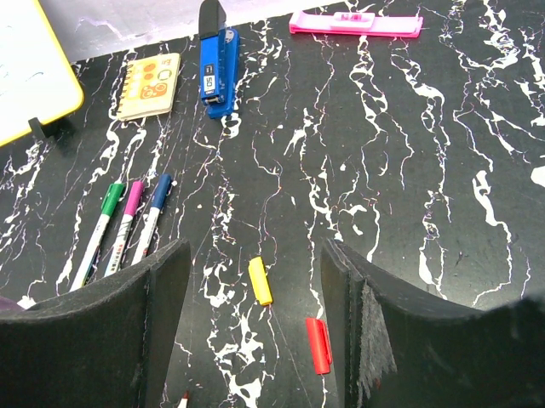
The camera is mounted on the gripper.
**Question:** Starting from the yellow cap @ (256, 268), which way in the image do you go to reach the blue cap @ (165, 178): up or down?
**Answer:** up

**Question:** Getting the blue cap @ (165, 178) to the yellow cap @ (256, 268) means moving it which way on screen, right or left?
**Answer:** right

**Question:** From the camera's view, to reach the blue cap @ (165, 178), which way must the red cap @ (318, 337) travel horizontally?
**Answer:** left

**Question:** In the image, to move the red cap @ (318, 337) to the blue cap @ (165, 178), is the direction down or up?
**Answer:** up

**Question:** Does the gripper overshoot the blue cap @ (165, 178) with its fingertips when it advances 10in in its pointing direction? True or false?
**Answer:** true

